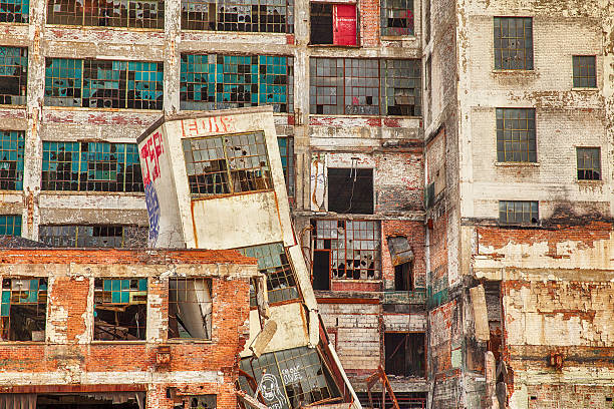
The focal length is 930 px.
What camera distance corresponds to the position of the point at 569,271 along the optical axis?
3019 cm

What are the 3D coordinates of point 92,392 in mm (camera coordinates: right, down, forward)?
(-5852, 5139, 25516)

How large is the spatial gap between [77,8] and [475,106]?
53.5 feet

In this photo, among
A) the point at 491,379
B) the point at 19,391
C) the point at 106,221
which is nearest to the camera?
the point at 19,391

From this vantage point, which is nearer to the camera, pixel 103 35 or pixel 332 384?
pixel 332 384

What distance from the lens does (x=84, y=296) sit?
25.8 m

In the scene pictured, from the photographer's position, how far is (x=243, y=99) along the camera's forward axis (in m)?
37.0

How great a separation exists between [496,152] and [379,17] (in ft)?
29.5

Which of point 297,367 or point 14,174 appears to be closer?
point 297,367

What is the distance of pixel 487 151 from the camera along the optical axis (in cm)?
3222

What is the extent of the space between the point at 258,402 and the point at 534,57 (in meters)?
15.8

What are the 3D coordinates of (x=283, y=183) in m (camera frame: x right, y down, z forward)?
(-0.74, -0.65, 29.50)

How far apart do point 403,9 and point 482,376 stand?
52.1 feet

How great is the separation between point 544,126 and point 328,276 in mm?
9917

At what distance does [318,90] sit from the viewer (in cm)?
3750

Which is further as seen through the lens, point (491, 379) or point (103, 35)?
point (103, 35)

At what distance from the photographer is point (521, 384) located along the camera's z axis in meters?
29.3

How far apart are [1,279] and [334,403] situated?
34.6 feet

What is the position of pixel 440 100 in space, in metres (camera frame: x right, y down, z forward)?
(5.00, -3.87, 34.84)

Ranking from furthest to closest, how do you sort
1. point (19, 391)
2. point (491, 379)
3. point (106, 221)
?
1. point (106, 221)
2. point (491, 379)
3. point (19, 391)

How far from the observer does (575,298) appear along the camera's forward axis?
1179 inches

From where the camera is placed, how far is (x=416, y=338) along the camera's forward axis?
1410 inches

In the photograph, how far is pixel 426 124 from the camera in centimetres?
3678
